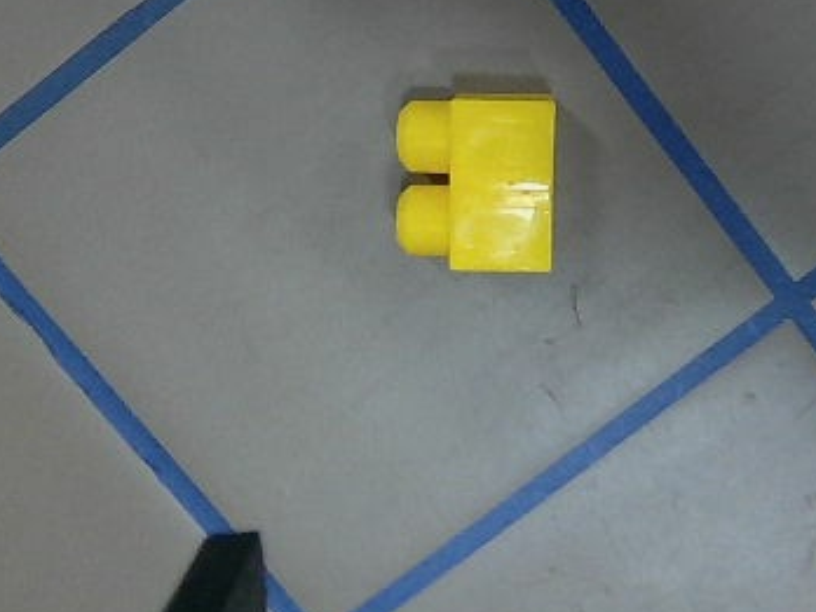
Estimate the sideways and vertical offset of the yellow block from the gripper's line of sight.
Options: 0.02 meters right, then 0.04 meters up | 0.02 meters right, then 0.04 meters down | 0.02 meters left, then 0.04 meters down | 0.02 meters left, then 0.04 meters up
0.02 meters left, then 0.04 meters up
